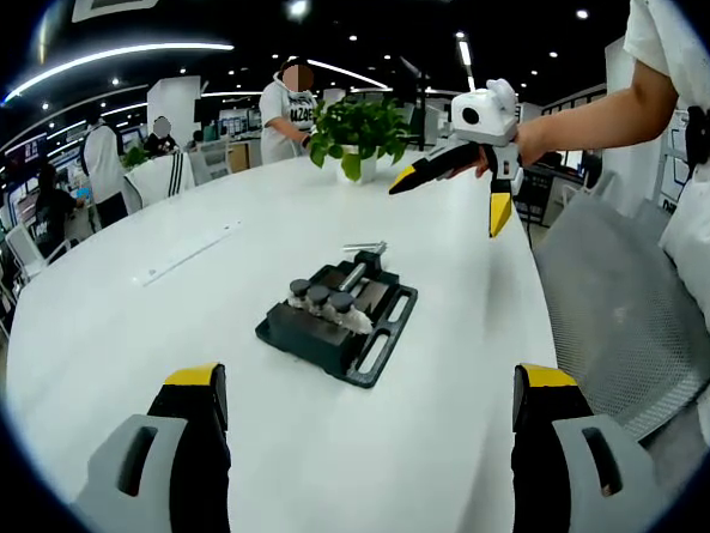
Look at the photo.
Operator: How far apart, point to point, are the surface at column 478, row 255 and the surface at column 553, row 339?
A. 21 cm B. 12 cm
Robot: A
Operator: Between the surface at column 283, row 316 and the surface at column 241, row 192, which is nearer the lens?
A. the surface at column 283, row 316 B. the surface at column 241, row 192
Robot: A
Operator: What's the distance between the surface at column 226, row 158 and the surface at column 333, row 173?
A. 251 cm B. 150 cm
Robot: A
